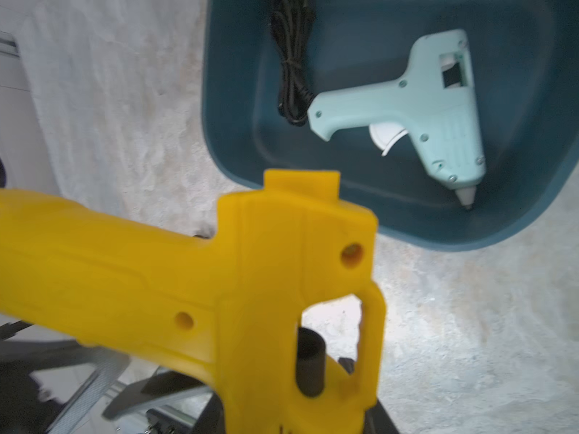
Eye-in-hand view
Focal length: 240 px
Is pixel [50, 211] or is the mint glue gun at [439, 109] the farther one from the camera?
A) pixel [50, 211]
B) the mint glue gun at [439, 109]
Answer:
B)
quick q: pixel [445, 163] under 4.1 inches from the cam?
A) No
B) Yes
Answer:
A)
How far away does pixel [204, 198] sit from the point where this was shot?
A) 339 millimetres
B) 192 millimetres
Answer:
A)
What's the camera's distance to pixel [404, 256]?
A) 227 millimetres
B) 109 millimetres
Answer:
A)
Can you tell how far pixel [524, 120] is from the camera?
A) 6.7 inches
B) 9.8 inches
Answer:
A)
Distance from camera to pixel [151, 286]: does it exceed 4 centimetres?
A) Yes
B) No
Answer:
A)
